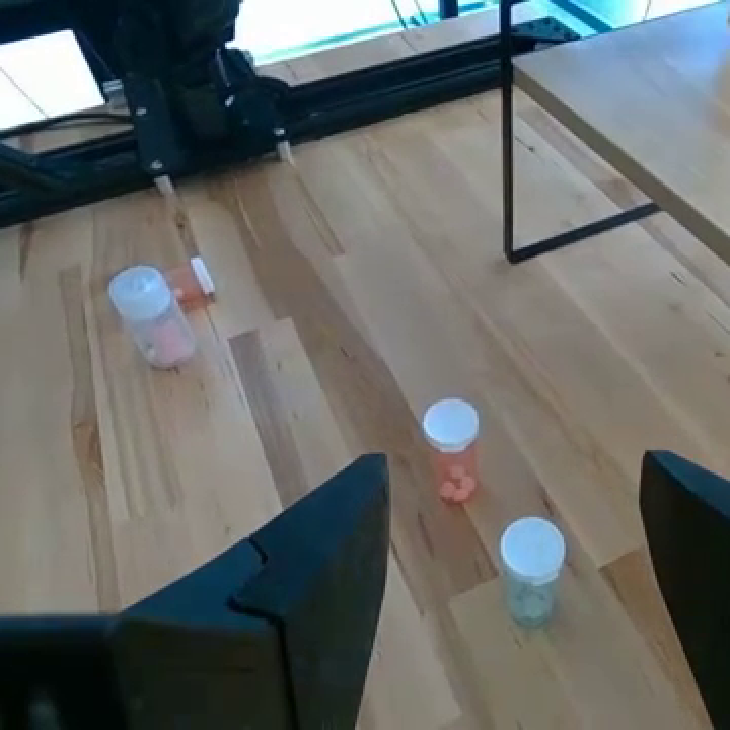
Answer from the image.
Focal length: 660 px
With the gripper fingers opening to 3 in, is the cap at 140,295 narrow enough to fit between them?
Yes.
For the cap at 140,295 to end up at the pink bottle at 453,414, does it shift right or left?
Right.
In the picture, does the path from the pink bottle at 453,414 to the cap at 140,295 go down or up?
Up.
